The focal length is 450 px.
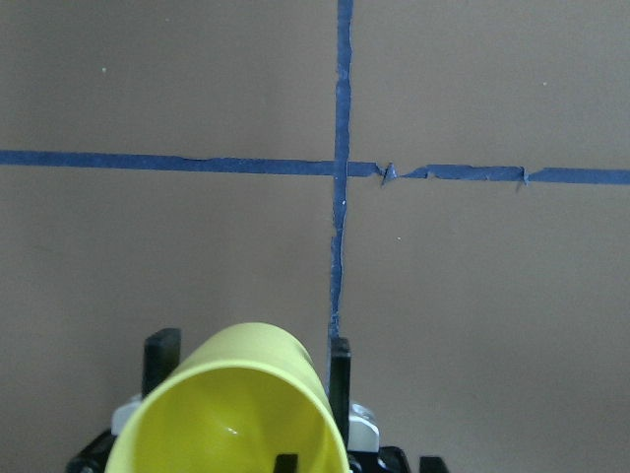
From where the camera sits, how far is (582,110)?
0.30 metres

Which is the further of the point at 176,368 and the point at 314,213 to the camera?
the point at 314,213

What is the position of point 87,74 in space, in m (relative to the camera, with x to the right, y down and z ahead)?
(-0.152, -0.107, 0.302)

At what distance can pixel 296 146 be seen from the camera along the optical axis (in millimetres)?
309

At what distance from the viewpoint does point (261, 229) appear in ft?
1.05

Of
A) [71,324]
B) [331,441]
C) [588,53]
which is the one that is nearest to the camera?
[331,441]

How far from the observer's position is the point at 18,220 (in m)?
0.32

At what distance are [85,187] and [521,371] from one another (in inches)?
13.40

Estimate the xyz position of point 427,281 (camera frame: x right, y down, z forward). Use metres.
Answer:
(0.080, 0.033, 0.325)

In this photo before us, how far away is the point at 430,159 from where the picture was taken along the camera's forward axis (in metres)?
0.31

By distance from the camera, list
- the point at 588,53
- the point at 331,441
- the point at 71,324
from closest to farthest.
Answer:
the point at 331,441 < the point at 588,53 < the point at 71,324

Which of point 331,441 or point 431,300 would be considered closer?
point 331,441

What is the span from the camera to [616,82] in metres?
0.30

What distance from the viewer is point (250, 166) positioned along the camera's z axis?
312mm

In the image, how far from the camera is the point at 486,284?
325 mm

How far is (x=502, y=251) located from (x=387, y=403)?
0.460 ft

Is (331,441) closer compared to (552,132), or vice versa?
(331,441)

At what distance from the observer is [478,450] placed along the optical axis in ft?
1.14

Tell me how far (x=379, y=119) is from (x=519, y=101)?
0.09 metres

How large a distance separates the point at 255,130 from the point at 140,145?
7.9 cm

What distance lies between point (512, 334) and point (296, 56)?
0.812ft

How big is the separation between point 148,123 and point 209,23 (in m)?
0.08

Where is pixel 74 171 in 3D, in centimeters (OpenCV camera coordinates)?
(-16.7, -4.4, 31.4)
